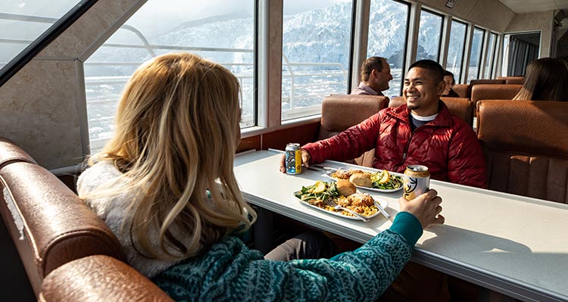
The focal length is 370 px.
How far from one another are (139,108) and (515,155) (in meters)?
1.95

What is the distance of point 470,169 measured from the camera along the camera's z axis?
183 cm

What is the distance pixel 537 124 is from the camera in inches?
72.6

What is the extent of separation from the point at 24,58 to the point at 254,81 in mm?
1503

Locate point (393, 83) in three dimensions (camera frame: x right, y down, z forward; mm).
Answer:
(1612, -993, 5426)

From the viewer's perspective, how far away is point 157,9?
3066 millimetres

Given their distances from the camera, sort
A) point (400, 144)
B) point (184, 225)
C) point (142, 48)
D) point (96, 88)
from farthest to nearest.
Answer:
point (142, 48), point (96, 88), point (400, 144), point (184, 225)

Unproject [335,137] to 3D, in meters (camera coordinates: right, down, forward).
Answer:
(0.30, -0.08, 2.13)

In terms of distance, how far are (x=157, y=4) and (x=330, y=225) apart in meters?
2.29

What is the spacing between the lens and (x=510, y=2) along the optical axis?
802 cm

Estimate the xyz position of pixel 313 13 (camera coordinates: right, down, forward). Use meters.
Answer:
(0.34, -1.59, 4.24)

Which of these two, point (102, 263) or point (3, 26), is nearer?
point (102, 263)

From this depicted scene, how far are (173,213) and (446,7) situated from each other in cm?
602

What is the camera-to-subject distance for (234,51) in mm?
3793

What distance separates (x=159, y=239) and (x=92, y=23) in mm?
1443

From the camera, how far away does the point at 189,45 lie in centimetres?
364

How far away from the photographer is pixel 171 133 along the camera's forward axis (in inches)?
28.2

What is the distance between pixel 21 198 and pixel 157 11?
2774 mm

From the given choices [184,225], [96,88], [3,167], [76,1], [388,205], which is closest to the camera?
[184,225]

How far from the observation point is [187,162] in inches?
28.3

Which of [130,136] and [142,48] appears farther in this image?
[142,48]

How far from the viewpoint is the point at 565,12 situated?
9.23 meters

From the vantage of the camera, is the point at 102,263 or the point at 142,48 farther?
the point at 142,48
